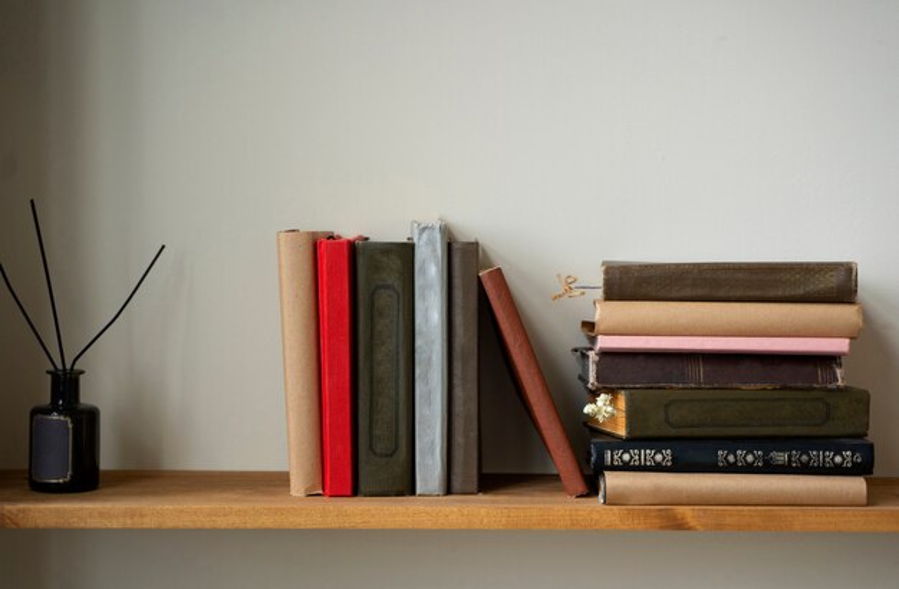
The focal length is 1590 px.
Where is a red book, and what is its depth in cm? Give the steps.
Pixel: (336, 364)
Edges: (333, 240), (336, 496)
Apparent size = sqrt((336 - 333)^2 + (496 - 240)^2) = 256 px
Real size: about 19.9 cm
Depth = focal length * real size / apparent size = 1590 * 19.9 / 256 = 123.6 cm
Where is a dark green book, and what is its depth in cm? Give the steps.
Pixel: (734, 413)
Edges: (585, 410), (866, 413)
Apparent size = sqrt((866 - 585)^2 + (413 - 410)^2) = 281 px
Real size: about 21.6 cm
Depth = focal length * real size / apparent size = 1590 * 21.6 / 281 = 122.2 cm
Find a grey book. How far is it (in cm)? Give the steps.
Pixel: (430, 358)
Edges: (430, 223), (430, 493)
Apparent size = 493 - 223 = 270 px
Real size: about 21.1 cm
Depth = focal length * real size / apparent size = 1590 * 21.1 / 270 = 124.3 cm
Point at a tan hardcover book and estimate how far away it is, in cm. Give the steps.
Pixel: (725, 318)
Edges: (585, 323), (860, 321)
Apparent size = sqrt((860 - 585)^2 + (323 - 321)^2) = 275 px
Real size: about 21.3 cm
Depth = focal length * real size / apparent size = 1590 * 21.3 / 275 = 123.2 cm
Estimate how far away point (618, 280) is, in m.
1.23
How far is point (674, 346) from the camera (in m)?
1.23
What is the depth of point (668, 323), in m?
1.23
